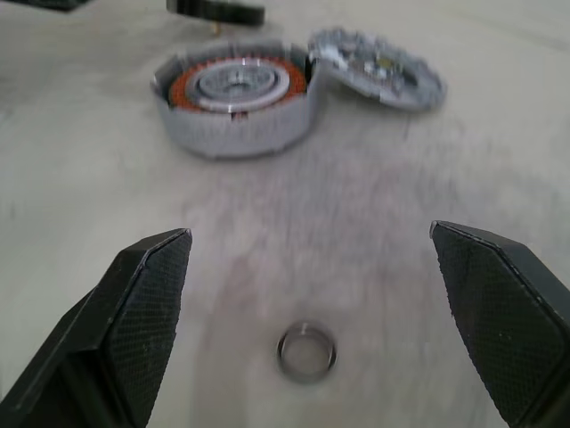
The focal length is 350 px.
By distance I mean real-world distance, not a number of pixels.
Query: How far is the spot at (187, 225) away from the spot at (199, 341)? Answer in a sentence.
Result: The real-world distance between the spot at (187, 225) and the spot at (199, 341) is approximately 2.2 inches.
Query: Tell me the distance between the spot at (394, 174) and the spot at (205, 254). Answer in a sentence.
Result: Going straight from the spot at (394, 174) to the spot at (205, 254) covers 4.1 inches.
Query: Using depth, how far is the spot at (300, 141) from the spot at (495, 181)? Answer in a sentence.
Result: The vector from the spot at (300, 141) to the spot at (495, 181) has a length of 4.1 inches.
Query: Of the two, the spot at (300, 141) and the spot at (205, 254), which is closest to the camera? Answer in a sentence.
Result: The nearer to the camera, of the spot at (300, 141) and the spot at (205, 254), is the spot at (205, 254).
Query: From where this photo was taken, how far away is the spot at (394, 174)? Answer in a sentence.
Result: The camera is separated from the spot at (394, 174) by 7.2 inches.
